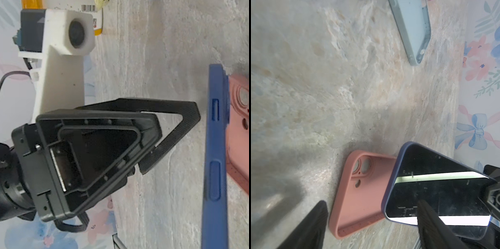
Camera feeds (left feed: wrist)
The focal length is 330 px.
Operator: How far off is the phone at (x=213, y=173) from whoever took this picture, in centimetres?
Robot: 10.7 cm from the camera.
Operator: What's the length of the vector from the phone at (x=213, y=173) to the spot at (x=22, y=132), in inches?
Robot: 6.4 in or so.
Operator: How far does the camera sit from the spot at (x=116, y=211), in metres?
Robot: The depth is 0.722 m.
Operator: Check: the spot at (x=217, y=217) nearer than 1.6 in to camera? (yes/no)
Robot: no
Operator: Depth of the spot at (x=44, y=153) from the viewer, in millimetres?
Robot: Approximately 239 mm.
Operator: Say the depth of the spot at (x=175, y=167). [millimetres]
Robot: Somewhere near 374 mm.
